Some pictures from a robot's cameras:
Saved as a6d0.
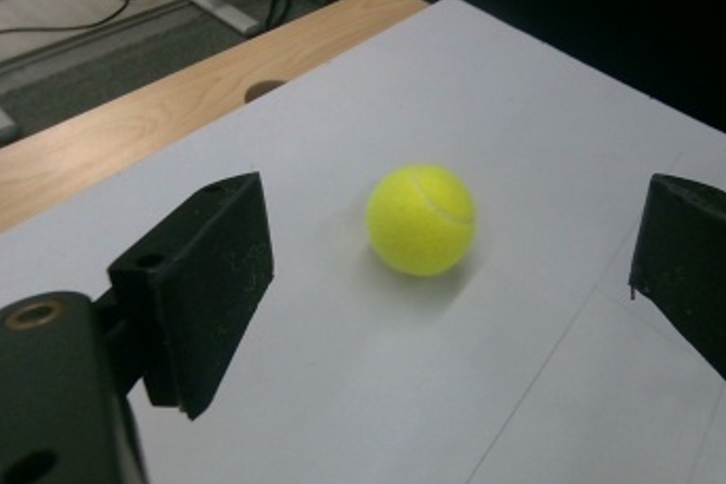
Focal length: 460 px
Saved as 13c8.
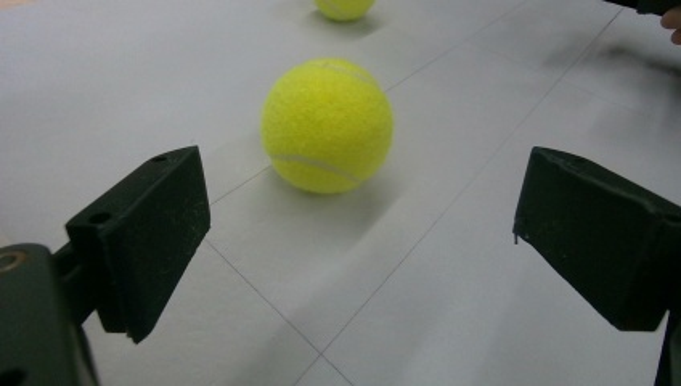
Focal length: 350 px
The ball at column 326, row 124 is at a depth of 0.147 m.
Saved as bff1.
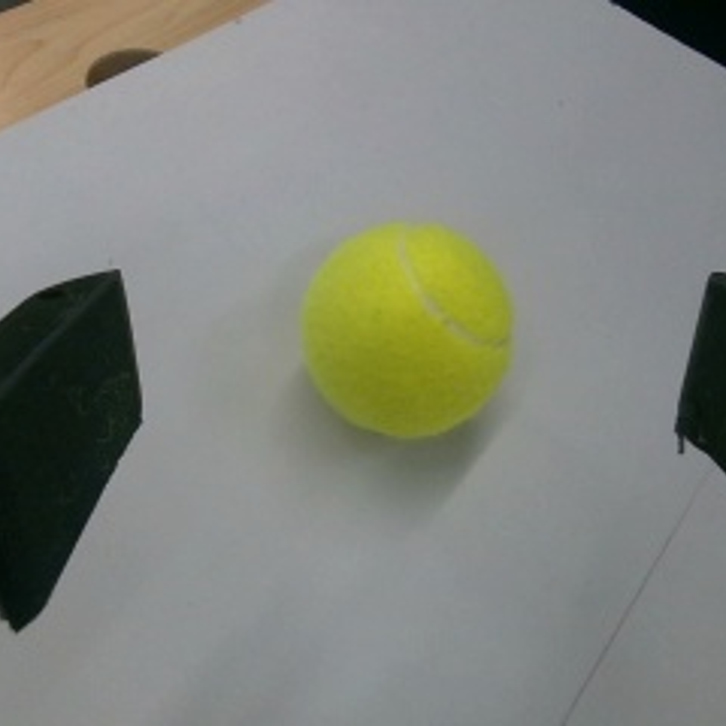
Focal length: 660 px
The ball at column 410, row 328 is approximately 0.062 m in width.
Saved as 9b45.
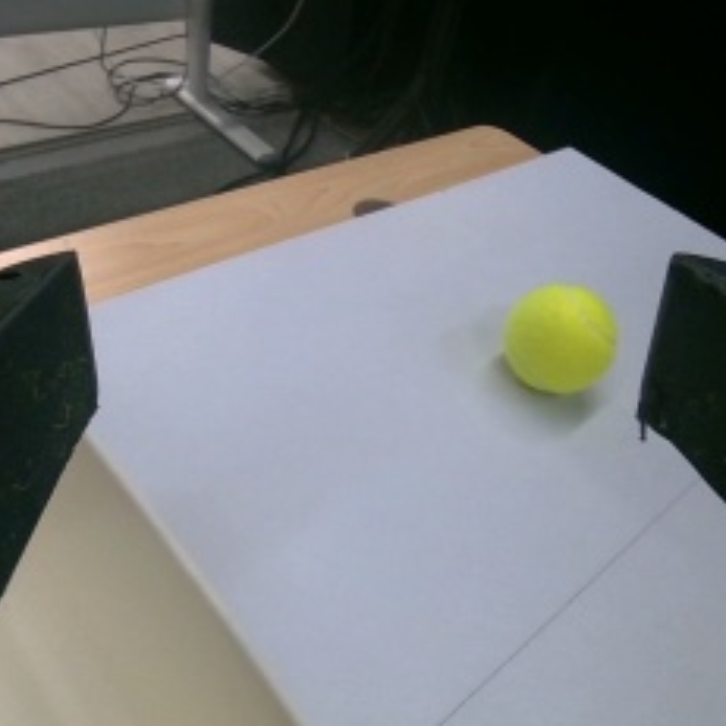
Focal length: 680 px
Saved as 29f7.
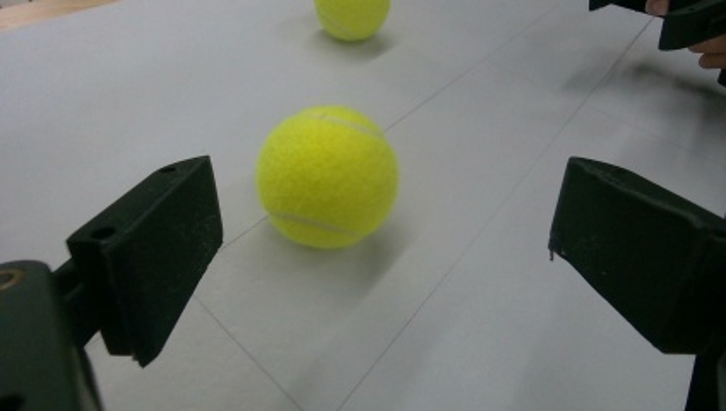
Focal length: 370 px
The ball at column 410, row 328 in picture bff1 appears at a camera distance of 0.177 m.
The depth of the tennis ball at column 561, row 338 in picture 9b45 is 0.391 m.
